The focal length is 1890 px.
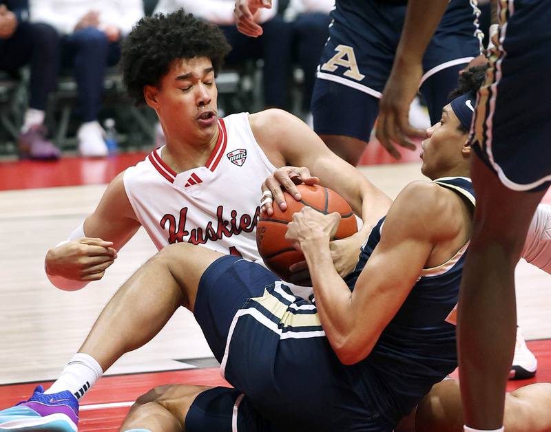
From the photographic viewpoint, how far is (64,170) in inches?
701

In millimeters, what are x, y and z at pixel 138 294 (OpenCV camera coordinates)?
(-424, 241, 5835)

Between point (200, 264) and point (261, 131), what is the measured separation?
1.46 m

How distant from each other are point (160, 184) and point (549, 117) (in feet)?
10.7

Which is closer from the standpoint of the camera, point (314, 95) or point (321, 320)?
point (321, 320)

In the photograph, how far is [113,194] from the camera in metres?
7.16

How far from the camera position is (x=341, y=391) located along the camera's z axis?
206 inches

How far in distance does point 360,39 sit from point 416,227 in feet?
12.4

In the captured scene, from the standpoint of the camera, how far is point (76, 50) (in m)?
18.8

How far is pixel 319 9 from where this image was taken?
63.1 feet

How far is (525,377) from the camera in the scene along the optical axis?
22.5 feet

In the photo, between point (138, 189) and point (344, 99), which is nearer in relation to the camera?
point (138, 189)

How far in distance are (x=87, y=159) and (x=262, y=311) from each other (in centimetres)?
1389

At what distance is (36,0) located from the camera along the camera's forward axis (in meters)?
19.0

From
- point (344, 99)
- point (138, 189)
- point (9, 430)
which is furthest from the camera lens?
point (344, 99)

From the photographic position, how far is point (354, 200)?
6873mm

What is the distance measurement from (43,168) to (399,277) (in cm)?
1344

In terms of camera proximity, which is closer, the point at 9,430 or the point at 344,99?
the point at 9,430

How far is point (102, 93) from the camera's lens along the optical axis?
19.8 m

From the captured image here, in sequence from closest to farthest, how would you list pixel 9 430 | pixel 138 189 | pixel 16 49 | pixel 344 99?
pixel 9 430, pixel 138 189, pixel 344 99, pixel 16 49

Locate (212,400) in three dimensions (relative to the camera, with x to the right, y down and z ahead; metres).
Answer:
(-0.19, 0.55, 5.67)

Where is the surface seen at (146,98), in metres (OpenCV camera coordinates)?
(-0.52, -0.47, 7.56)

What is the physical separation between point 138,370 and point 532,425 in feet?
7.00
